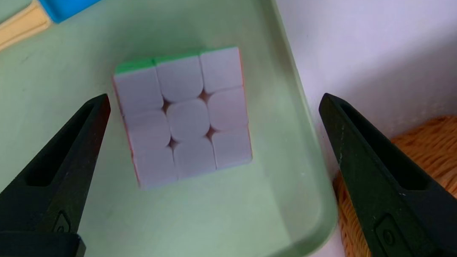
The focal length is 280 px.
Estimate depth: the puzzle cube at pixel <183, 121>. 4.7 inches
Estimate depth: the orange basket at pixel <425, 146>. 8.0 inches
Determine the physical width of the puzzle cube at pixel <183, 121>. 2.1 inches
